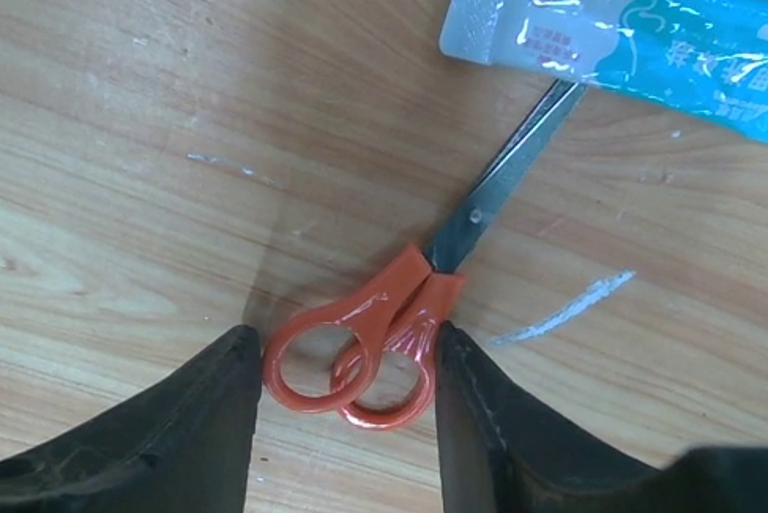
Does the teal-topped packet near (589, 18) sit on the left-hand side of the gripper in this picture?
[A] Yes
[B] No
Answer: [B]
Along the tool's pointing axis, how far past the tip is the teal-topped packet (mm)?
Answer: 22 millimetres
Estimate the distance between the fingertips and the small orange-handled scissors. Measure in mm.
Answer: 15 millimetres
